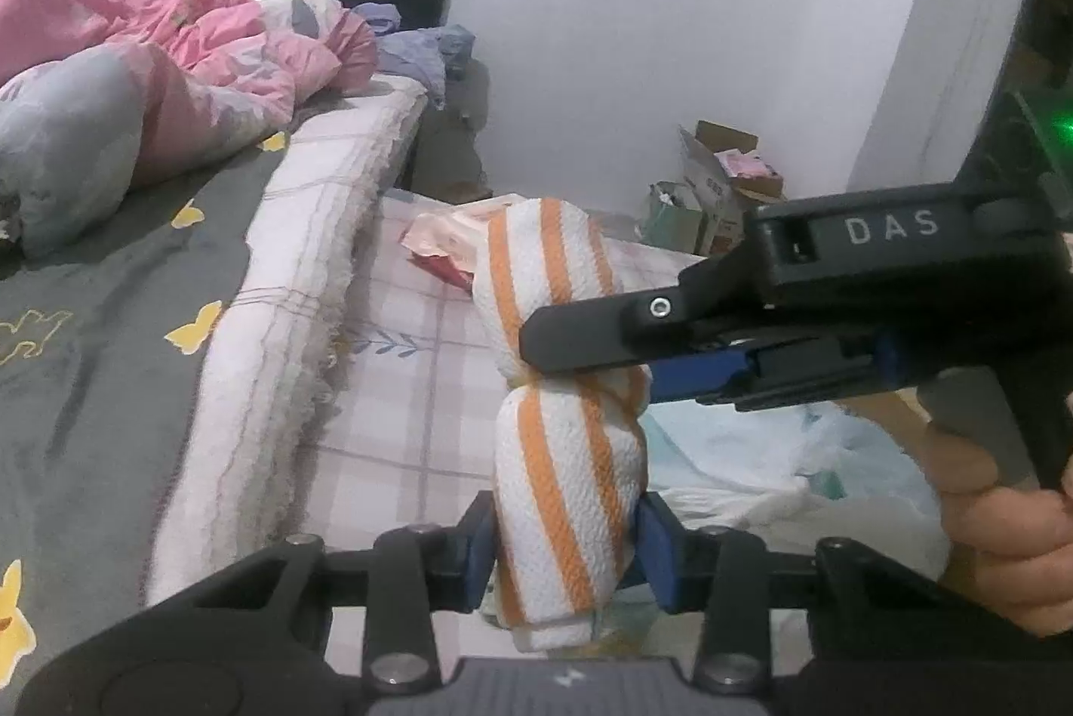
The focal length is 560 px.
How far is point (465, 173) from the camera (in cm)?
195.2
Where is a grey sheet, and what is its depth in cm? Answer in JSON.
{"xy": [140, 274], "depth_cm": 35.0}
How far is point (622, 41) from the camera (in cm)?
172.8
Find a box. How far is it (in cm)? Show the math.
Pixel: (673, 223)
Opposite edges: (645, 209), (704, 222)
Size in the image = sqrt((704 - 645)**2 + (222 - 209)**2) = 60 px
Real size ~ 21.0 cm
Distance = focal length * real size / size in the image = 560 * 21.0 / 60 = 196.0 cm
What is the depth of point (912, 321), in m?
0.121
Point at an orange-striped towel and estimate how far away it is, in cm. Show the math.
Pixel: (568, 438)
Opposite edges: (495, 428), (637, 417)
Size in the image = sqrt((637 - 495)**2 + (428 - 417)**2) = 142 px
Real size ~ 3.8 cm
Distance = focal length * real size / size in the image = 560 * 3.8 / 142 = 15.0 cm
